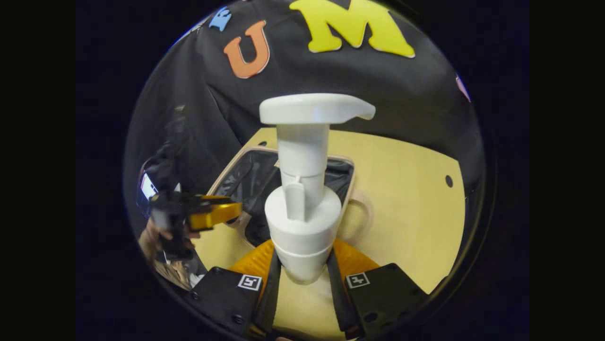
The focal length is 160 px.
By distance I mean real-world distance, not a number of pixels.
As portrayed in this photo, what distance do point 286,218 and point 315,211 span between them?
15 millimetres

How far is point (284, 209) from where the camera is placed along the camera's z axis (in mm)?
81

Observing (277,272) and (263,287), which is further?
(277,272)

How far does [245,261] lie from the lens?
3.77 inches

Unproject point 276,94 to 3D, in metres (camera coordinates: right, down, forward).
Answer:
(-0.094, -0.427, 0.545)

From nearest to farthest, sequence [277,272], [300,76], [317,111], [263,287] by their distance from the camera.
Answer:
[317,111] → [263,287] → [277,272] → [300,76]

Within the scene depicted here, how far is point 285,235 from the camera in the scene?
7.6 cm

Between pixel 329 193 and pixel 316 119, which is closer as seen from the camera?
pixel 316 119

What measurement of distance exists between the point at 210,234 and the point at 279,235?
52.5 cm

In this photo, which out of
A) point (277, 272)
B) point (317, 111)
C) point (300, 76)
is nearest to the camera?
point (317, 111)

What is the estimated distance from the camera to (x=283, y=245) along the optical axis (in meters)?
0.084

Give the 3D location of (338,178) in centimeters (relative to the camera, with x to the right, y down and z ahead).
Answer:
(10.9, -2.2, 42.5)

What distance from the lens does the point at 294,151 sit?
0.060 metres

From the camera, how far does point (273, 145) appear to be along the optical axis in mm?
673

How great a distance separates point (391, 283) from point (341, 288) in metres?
0.029

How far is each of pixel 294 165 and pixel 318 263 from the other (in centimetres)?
8.5

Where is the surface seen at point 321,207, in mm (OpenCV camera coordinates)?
(12, 13, 81)

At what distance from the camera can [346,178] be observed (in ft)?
1.356

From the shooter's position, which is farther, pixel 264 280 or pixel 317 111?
pixel 264 280

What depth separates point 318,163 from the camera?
0.065 m

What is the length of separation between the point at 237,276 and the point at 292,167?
0.076 m

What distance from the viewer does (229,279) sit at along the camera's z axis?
65mm

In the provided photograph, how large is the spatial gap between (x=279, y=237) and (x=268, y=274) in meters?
0.034
